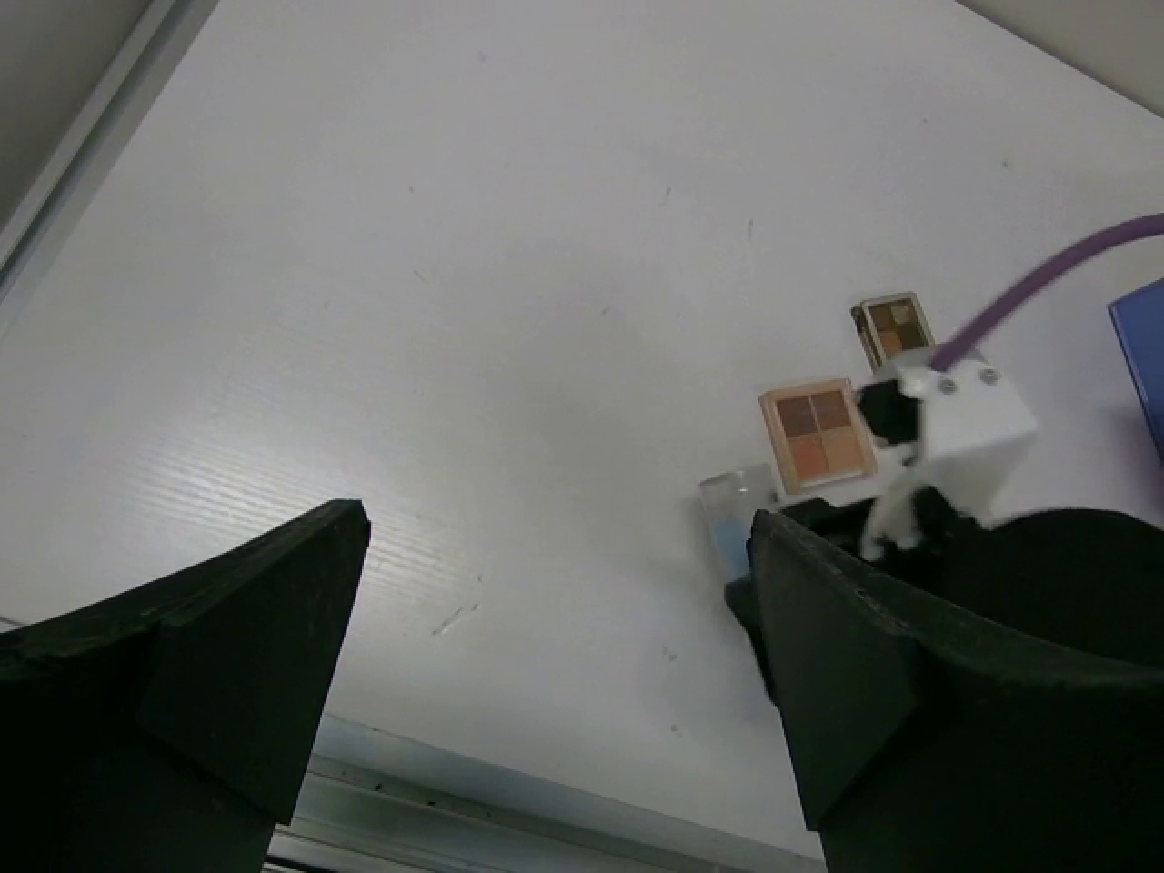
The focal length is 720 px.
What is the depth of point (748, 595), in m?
0.359
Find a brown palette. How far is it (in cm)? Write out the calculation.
Pixel: (813, 422)
Endpoints: (804, 383), (832, 481)
Apparent size = √((832 − 804)² + (481 − 383)²) = 102 px
Actual size ≈ 6.7 cm
Depth = focal length × actual size ÷ apparent size = 720 × 6.7 ÷ 102 = 47.3 cm
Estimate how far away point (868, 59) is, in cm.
57.3
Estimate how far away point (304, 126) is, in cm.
42.9
